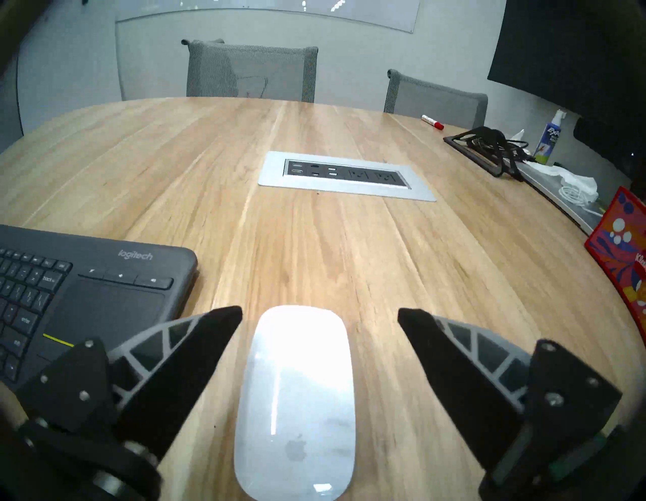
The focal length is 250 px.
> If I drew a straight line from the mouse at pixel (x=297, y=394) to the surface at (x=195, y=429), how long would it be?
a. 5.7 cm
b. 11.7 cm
a.
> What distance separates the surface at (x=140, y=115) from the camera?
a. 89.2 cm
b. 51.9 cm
b.
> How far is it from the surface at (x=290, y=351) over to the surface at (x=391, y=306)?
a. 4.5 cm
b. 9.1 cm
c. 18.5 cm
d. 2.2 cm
b.
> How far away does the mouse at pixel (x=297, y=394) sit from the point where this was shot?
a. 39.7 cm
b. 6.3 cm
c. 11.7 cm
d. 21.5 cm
c.
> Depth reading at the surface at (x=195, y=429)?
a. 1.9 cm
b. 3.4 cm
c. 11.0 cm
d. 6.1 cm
c.
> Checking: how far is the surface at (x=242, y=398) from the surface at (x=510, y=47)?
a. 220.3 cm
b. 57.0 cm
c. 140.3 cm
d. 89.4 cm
c.
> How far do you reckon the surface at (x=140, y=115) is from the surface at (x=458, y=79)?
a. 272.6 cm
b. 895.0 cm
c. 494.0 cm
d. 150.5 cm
a.
